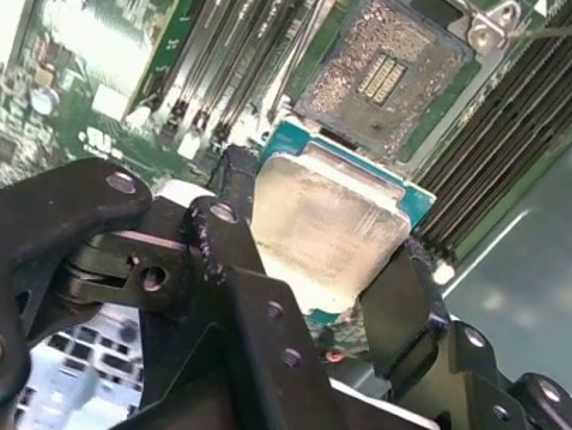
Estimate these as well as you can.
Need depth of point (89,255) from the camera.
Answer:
Estimated at 9.7 cm.
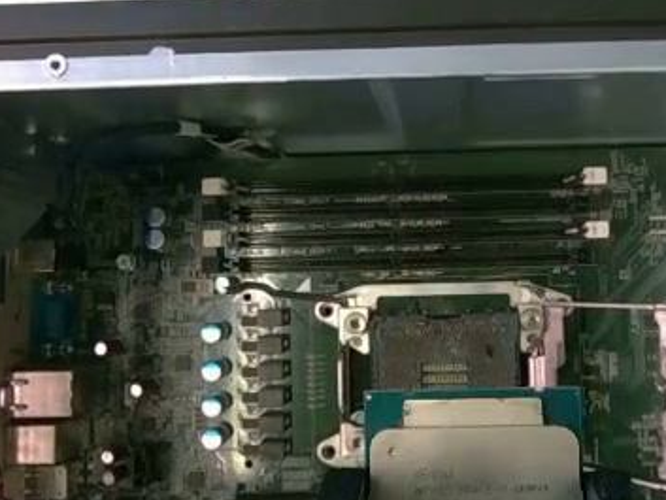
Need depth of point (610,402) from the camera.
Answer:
Estimated at 28.7 cm.
